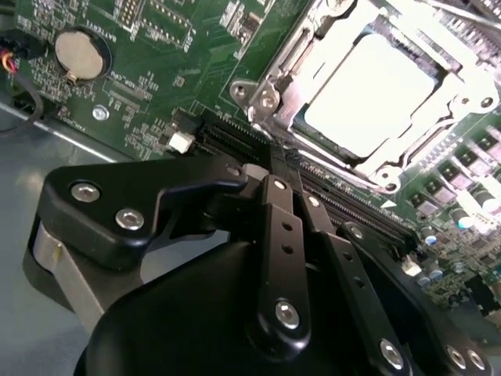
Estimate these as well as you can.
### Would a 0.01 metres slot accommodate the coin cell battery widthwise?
no

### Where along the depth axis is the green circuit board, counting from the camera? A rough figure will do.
0.14 metres

